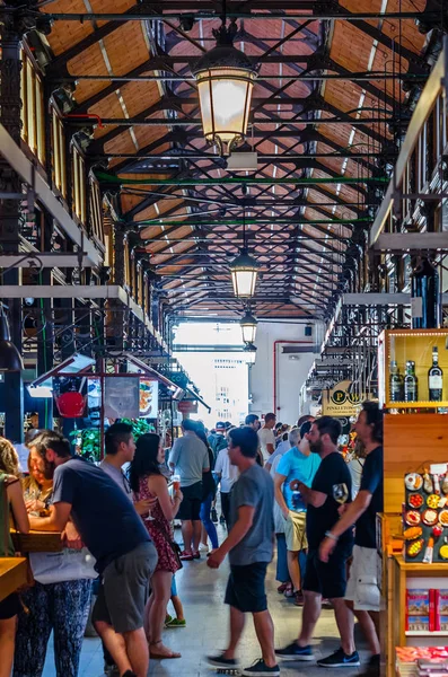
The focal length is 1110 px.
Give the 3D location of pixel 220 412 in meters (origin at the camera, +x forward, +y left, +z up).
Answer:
(42.66, 0.13, -2.84)

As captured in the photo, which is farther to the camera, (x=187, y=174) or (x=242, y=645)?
(x=187, y=174)

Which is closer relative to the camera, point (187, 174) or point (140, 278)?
point (187, 174)

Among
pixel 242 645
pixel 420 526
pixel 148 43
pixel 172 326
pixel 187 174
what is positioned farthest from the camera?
pixel 172 326

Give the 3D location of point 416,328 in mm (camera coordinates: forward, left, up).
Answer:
(7715, -1343, 67)

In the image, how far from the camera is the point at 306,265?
1169 inches

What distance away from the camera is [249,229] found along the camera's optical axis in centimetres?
2612

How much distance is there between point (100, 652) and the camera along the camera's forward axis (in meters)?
8.08

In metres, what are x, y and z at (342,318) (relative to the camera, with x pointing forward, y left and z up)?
(24.83, -2.65, 0.44)

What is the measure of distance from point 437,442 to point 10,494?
277cm

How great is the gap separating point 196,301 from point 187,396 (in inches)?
398

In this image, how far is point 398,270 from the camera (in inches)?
698

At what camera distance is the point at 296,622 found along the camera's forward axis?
368 inches

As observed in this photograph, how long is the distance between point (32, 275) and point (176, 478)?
18.1ft

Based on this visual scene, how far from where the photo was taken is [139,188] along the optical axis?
67.3 feet

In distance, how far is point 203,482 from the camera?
13.8 metres

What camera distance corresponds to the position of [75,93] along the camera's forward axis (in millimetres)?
14539

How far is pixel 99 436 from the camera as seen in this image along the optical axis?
11391 mm

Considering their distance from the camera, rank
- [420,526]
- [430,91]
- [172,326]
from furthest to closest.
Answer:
[172,326] → [420,526] → [430,91]

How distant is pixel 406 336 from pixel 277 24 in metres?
8.01

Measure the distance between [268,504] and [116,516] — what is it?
1498mm

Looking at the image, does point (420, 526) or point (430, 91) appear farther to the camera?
point (420, 526)

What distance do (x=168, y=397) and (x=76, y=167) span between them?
14.5 feet
